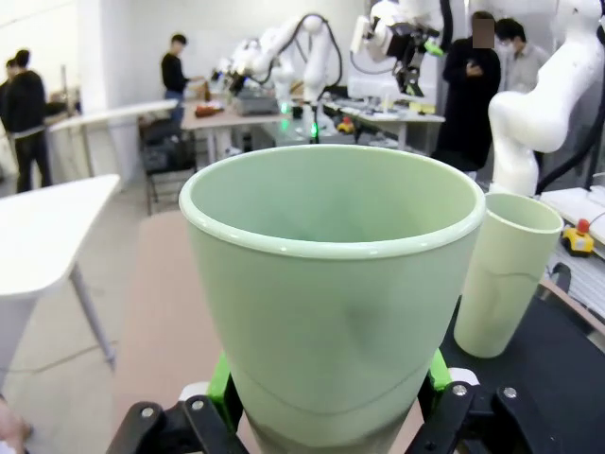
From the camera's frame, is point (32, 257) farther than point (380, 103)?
No

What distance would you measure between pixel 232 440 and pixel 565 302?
50.1 cm

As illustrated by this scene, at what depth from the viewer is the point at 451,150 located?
7.103 ft

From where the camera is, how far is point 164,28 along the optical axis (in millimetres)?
3748

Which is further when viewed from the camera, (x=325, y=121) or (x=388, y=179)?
(x=325, y=121)

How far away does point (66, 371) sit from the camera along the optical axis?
1188mm

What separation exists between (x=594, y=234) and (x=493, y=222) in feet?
2.701

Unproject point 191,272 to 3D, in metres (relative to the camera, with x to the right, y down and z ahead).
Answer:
(-0.155, 0.057, 0.469)

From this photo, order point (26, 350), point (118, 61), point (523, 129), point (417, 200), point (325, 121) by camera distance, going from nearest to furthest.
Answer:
point (417, 200) → point (523, 129) → point (26, 350) → point (325, 121) → point (118, 61)

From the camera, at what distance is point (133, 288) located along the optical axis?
0.433 m

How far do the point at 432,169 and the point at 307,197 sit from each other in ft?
0.147

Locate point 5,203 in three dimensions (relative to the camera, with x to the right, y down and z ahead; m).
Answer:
(-0.898, -0.087, 0.762)

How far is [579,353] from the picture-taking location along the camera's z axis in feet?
0.973

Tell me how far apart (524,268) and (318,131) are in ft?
5.656

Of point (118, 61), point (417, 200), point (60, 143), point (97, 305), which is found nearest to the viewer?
point (417, 200)

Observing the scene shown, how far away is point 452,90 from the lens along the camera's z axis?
1.944m

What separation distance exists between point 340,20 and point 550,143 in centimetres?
474.5

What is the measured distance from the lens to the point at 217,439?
81 millimetres

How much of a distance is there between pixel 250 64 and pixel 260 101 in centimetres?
23.4

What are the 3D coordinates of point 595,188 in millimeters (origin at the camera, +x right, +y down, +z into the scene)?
(1196, -179, 1031)

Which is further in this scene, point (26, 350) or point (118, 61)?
point (118, 61)

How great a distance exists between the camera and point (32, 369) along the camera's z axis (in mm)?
1158

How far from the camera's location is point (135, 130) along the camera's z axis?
137.23 inches
